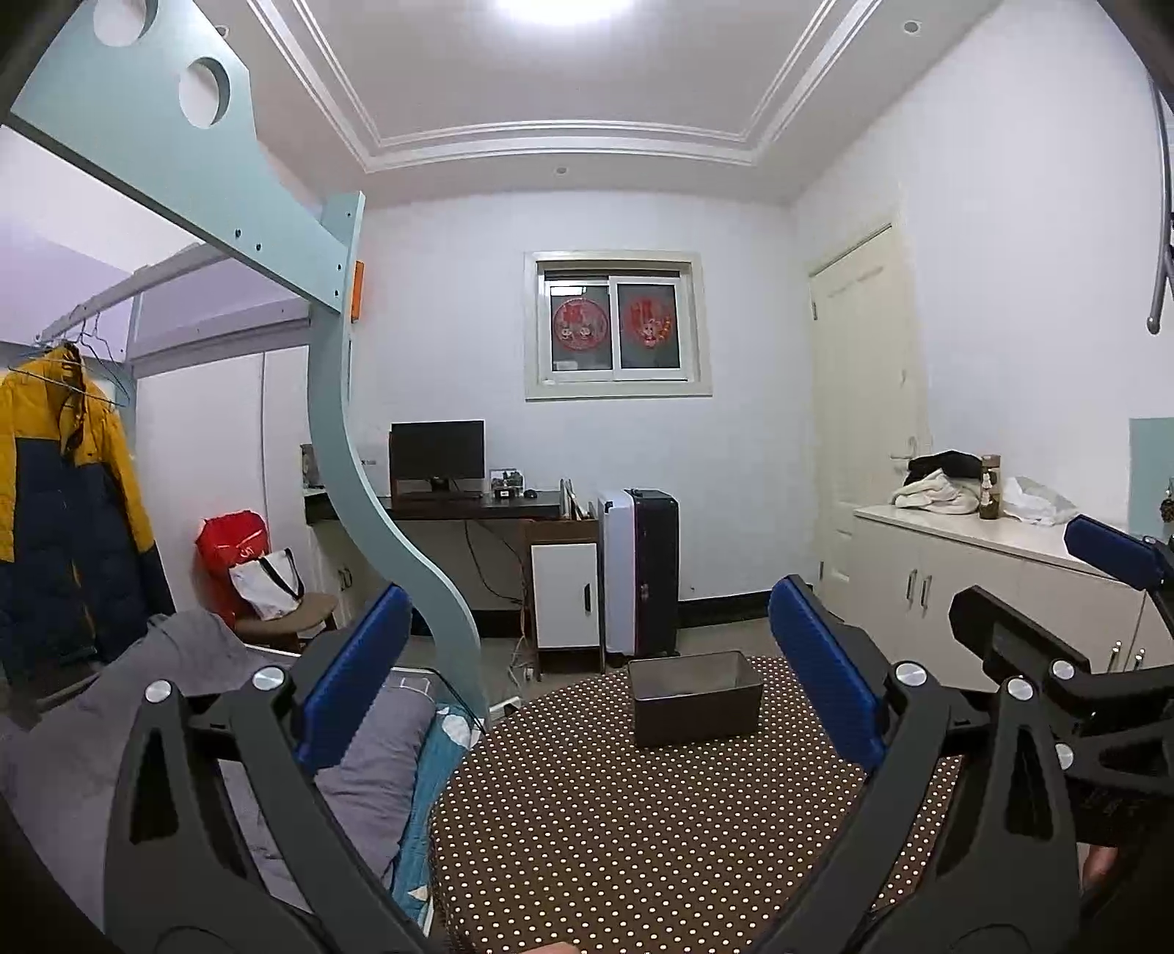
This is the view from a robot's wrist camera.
The monitor near (x=430, y=448) is approximately 29.9 centimetres in width.
The brown white-dotted cloth near (x=588, y=839) and the monitor near (x=430, y=448) are 217.3 centimetres apart.
